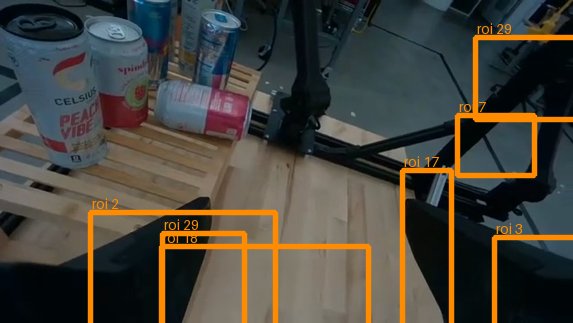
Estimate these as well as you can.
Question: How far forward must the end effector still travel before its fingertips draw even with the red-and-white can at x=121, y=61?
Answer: 9.2 inches

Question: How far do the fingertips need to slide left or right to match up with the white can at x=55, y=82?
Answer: Left 8.2 inches

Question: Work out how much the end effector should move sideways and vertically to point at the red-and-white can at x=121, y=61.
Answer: Left 7.6 inches; up 2.1 inches

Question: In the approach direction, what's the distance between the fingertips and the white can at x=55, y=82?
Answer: 6.1 inches

